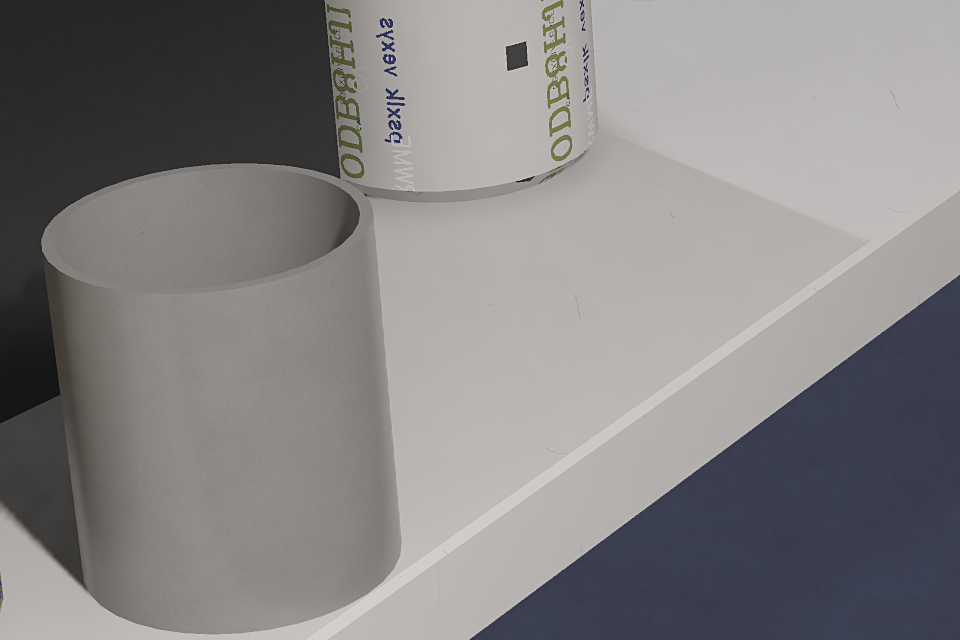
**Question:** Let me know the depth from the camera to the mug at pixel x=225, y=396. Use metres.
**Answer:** 0.841

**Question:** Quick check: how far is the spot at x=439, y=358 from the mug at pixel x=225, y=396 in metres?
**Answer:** 0.161

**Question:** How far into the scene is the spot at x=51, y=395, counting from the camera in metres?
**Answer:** 0.989

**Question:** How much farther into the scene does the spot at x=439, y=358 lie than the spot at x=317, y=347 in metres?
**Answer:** 0.149

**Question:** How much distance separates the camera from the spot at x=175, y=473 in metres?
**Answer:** 0.850

